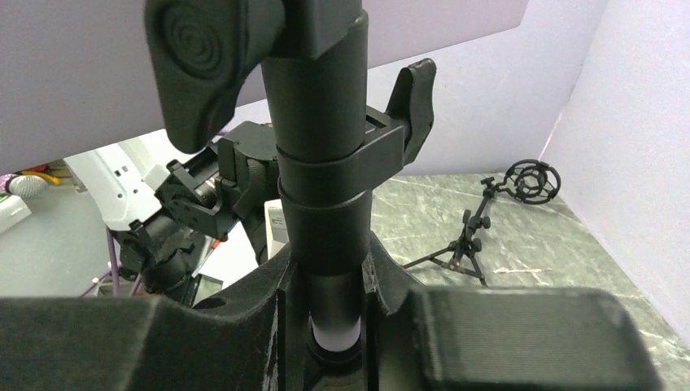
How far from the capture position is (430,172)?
2.733ft

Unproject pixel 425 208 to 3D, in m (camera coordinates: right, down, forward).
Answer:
(0.150, 0.030, 0.713)

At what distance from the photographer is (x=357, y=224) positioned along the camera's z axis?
104mm

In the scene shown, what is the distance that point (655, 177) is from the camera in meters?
0.55

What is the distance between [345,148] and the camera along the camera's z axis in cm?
8.9

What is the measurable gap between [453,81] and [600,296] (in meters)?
0.72

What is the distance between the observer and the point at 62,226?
649 mm

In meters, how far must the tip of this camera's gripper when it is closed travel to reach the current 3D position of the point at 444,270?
0.48

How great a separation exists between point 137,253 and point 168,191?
161 millimetres

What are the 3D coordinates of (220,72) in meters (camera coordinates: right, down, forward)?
(-0.023, -0.021, 0.062)

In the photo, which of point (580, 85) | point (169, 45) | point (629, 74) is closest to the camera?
point (169, 45)

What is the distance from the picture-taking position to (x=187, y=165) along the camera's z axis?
34.0cm

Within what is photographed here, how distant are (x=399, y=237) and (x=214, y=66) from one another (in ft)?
1.99

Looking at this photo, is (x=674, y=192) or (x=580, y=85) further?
(x=580, y=85)

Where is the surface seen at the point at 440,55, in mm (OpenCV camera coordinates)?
(168, -259, 662)

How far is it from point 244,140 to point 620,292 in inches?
24.42

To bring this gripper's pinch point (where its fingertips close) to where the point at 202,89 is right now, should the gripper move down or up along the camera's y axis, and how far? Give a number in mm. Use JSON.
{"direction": "up", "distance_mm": 38}

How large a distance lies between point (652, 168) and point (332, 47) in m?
0.68

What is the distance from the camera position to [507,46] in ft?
2.17

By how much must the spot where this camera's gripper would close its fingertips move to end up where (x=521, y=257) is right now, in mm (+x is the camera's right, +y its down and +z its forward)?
(303, 93, 466)

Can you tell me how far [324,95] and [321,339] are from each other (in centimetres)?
9.9

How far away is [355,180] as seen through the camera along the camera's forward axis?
96 millimetres

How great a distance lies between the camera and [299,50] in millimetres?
66

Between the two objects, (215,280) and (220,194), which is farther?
(215,280)

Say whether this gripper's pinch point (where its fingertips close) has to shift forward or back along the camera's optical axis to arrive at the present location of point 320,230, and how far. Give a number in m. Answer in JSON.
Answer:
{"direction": "back", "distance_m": 0.048}

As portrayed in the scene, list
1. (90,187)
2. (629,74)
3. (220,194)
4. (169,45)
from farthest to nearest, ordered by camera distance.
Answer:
1. (629,74)
2. (90,187)
3. (220,194)
4. (169,45)

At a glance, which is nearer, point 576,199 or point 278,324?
point 278,324
